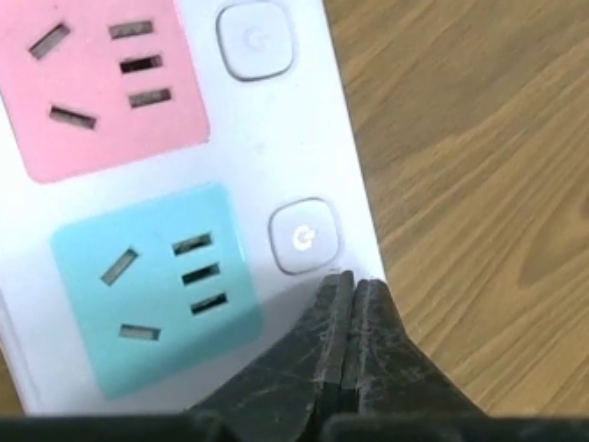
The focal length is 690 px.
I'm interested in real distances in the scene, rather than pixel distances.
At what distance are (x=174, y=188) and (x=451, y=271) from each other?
9.9 centimetres

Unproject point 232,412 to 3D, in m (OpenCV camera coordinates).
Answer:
(-0.007, 0.022, 0.080)

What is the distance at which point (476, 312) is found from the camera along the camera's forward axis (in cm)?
20.8

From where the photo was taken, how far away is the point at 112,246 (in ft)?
0.43

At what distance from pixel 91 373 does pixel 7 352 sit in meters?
0.01

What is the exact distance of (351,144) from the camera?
0.15m

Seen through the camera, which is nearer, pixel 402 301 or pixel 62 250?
pixel 62 250

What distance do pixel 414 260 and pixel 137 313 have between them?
8.9cm

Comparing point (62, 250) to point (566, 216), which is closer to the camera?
point (62, 250)

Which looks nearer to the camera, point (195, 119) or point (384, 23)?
point (195, 119)

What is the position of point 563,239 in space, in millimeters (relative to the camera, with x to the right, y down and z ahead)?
(90, 6, 222)

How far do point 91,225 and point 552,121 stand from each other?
15.2cm

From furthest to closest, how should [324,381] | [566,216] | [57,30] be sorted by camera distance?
[566,216] → [57,30] → [324,381]

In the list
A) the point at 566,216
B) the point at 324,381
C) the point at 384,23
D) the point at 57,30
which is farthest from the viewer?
the point at 566,216

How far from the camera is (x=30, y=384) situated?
0.13 meters

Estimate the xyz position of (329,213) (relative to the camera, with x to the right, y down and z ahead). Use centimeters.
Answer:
(0.8, -0.2, 14.9)

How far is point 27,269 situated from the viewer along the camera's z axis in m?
0.13

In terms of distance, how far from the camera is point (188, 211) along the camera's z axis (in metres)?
0.14

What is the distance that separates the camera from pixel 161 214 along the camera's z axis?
0.442ft

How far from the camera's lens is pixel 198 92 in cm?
13.5

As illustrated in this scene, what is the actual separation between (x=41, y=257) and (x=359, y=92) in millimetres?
94

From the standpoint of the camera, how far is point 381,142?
189 millimetres

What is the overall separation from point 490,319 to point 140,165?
0.412 ft
